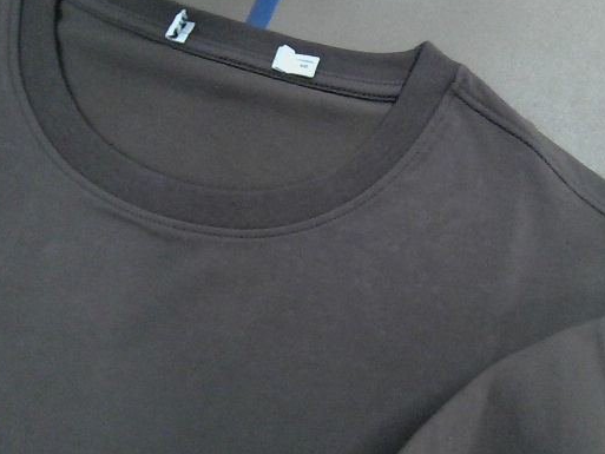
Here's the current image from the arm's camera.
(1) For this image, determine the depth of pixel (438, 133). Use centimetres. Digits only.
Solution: 24.3
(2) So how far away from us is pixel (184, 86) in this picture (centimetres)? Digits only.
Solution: 24.9
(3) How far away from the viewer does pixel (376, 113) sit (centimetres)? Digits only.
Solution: 24.5
